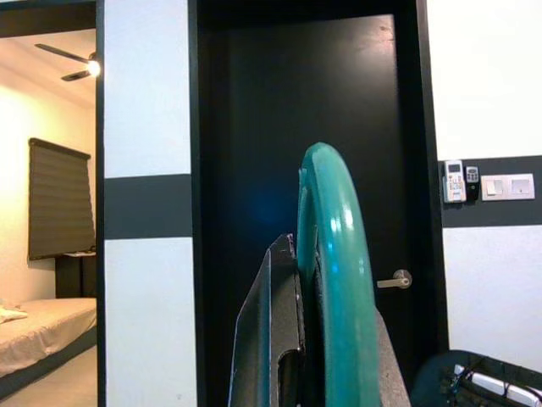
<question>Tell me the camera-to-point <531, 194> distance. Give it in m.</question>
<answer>It's about 1.07 m away.</answer>
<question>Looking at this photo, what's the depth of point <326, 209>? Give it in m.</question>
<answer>Close to 0.07 m.</answer>
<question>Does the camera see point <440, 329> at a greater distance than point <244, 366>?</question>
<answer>yes</answer>
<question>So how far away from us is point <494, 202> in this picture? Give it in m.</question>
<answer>Around 1.08 m.</answer>
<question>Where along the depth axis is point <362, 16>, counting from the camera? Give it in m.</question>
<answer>About 1.23 m from the camera.</answer>
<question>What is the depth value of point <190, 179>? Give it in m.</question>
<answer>1.16 m.</answer>
